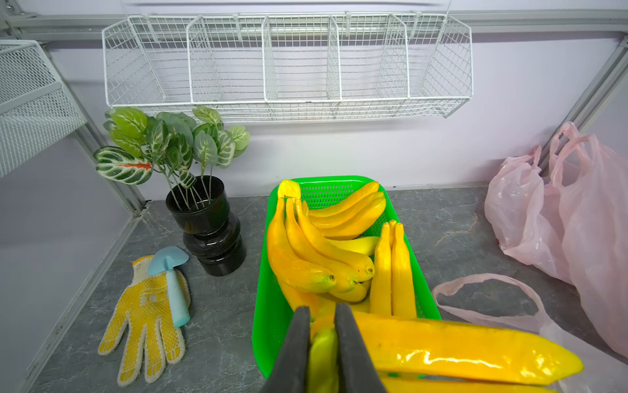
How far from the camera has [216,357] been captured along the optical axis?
36.5 centimetres

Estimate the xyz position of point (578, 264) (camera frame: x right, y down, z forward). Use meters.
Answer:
(0.508, 0.130, 0.427)

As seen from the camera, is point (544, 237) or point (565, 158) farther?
point (565, 158)

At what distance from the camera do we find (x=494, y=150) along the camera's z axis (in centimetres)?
63.8

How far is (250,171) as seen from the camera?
0.619 m

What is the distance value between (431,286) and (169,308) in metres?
0.512

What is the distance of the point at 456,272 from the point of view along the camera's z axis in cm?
47.4

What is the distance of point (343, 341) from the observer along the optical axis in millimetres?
72

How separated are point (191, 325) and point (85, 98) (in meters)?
0.492

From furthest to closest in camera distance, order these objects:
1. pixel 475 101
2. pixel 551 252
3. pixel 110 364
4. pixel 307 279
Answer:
pixel 475 101 > pixel 551 252 > pixel 110 364 > pixel 307 279

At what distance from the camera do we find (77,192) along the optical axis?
1.557 ft

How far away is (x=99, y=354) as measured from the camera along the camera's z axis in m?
0.366

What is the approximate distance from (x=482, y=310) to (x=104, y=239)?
2.766 ft

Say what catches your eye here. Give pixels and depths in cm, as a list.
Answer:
- green basket (268, 306): 33.7 cm

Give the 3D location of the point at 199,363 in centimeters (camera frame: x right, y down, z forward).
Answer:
(-19.2, 26.0, 35.9)

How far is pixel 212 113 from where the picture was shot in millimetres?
359

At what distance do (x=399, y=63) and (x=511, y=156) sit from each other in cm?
46.9

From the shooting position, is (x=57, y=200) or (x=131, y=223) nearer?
(x=57, y=200)
